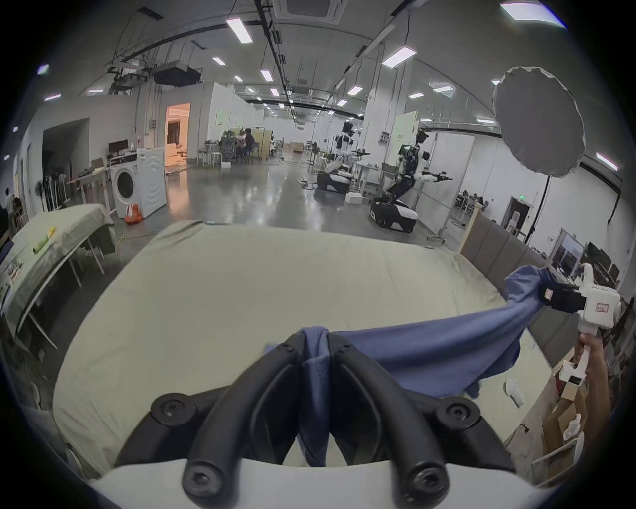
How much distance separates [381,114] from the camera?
464.0 centimetres

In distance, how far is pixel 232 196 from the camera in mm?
2852

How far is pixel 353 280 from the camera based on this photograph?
717mm

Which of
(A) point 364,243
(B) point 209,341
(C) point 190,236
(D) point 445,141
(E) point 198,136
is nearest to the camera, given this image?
(B) point 209,341

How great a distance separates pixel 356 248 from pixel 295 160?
6868 millimetres

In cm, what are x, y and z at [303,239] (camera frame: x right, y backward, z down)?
(-6.9, -93.0, -8.0)

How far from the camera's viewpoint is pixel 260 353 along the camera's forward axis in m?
0.405

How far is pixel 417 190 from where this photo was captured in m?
3.281

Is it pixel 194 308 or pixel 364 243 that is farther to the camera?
pixel 364 243

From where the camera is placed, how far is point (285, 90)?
5.408m

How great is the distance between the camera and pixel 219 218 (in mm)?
2080

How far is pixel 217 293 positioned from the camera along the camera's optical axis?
0.532 meters

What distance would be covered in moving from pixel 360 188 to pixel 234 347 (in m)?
3.993

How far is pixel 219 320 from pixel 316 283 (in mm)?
349

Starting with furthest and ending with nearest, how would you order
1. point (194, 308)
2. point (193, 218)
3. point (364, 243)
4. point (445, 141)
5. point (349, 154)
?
point (349, 154)
point (445, 141)
point (193, 218)
point (364, 243)
point (194, 308)

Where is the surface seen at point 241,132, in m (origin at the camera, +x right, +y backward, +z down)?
(-2.652, -5.291, -4.251)

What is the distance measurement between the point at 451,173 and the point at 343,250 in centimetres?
275.7

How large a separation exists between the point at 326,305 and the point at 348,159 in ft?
13.131

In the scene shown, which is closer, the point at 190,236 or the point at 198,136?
the point at 190,236

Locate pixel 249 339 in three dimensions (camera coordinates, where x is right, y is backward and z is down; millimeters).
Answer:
(-173, -429, 215)

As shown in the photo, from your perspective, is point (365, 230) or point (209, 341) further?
point (365, 230)

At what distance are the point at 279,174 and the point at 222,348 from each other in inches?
199.69

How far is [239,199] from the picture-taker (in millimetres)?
2748
